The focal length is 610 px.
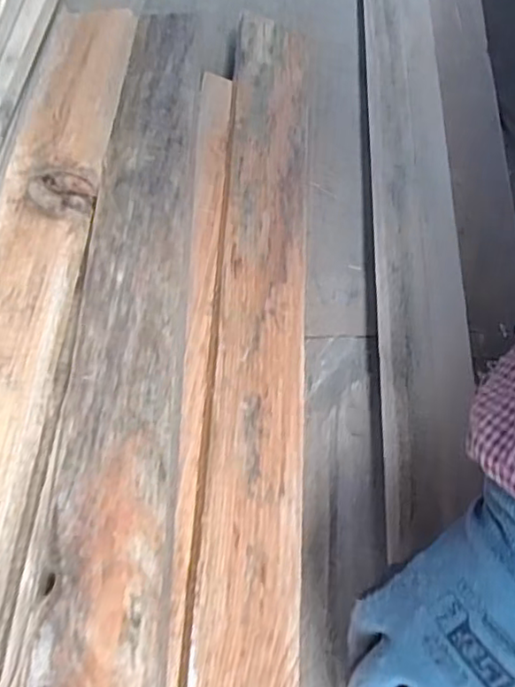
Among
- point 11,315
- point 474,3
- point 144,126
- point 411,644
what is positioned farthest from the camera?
point 474,3

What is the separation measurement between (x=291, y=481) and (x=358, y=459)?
45 mm

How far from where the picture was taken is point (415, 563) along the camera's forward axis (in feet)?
0.957

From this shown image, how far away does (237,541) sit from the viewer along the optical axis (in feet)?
1.179

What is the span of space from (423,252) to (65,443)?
24.4 centimetres

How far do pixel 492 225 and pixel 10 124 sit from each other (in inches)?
13.57

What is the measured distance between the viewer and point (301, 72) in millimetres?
469

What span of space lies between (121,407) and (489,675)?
221 millimetres

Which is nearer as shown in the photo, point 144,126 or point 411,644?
point 411,644

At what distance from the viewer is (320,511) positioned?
385 mm

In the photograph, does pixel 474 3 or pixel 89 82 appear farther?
pixel 474 3

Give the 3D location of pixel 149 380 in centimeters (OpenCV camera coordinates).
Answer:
(-5.5, 1.5, 36.6)

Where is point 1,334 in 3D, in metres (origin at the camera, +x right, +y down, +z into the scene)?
(-0.139, -0.012, 0.382)

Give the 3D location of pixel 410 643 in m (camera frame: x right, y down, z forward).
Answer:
(0.068, 0.123, 0.275)

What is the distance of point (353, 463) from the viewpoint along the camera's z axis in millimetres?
391

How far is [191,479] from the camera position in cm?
37.4

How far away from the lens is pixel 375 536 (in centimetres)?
37.4

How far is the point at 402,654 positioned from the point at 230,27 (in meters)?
0.483

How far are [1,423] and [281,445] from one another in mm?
150

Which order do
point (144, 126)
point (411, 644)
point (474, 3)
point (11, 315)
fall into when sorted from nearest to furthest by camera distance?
1. point (411, 644)
2. point (11, 315)
3. point (144, 126)
4. point (474, 3)

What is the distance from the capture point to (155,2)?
53.5 cm

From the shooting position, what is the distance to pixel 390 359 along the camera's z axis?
38.6 centimetres
